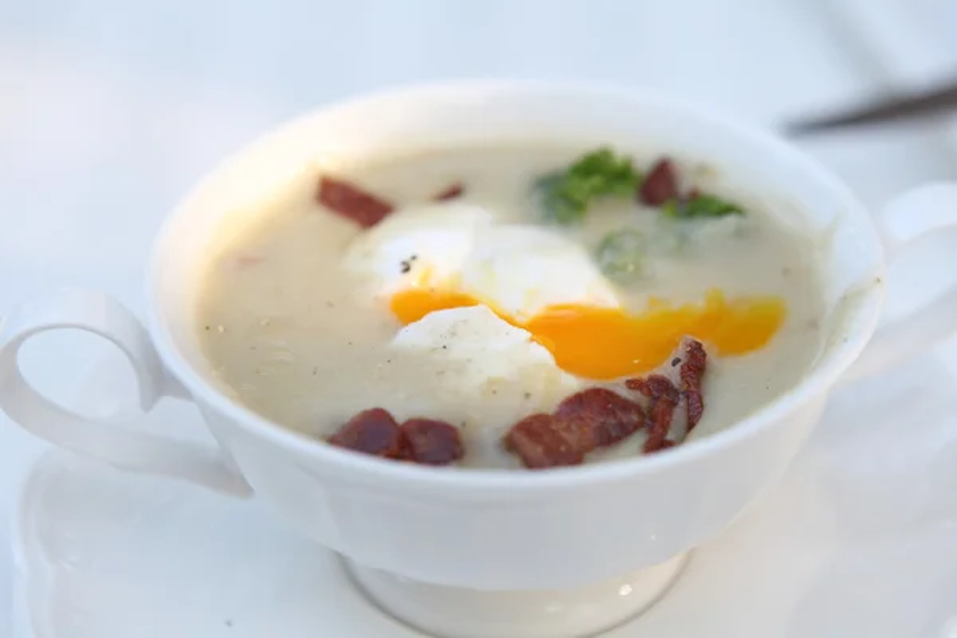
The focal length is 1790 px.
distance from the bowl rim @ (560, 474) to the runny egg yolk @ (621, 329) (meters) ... 0.06
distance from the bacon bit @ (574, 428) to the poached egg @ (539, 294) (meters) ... 0.04
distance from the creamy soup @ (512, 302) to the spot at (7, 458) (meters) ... 0.10
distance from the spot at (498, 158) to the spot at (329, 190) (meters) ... 0.03
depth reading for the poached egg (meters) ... 0.30
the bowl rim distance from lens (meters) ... 0.24
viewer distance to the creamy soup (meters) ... 0.30
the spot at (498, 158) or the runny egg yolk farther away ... spot at (498, 158)
